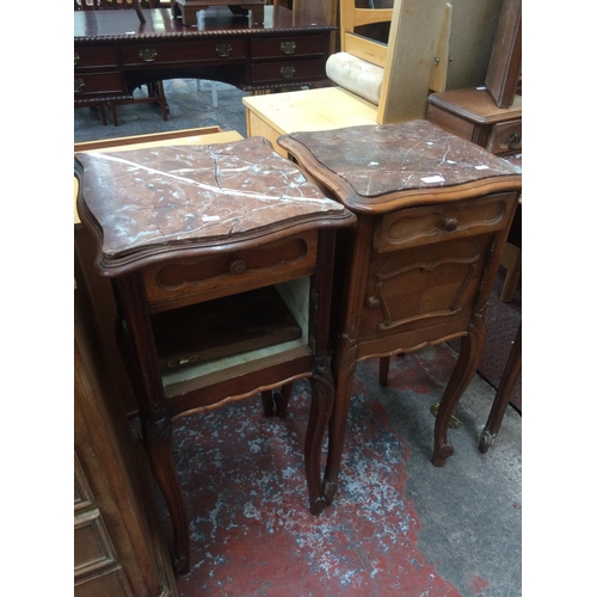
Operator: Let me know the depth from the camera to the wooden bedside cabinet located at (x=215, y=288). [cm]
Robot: Along the camera's viewing axis, the wooden bedside cabinet located at (x=215, y=288) is 146.1 centimeters out.
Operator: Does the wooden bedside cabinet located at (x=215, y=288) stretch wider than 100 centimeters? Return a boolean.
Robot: False
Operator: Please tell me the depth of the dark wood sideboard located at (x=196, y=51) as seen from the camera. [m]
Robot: The dark wood sideboard located at (x=196, y=51) has a depth from the camera of 3.450 meters.
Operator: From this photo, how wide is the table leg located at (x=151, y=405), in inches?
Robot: The breadth of the table leg located at (x=151, y=405) is about 2.3 inches.
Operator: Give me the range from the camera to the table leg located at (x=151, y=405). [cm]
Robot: In this image, the depth of the table leg located at (x=151, y=405) is roughly 155.5 centimeters.
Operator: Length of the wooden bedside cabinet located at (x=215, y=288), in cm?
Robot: The estimate for the length of the wooden bedside cabinet located at (x=215, y=288) is 89.6 centimeters.
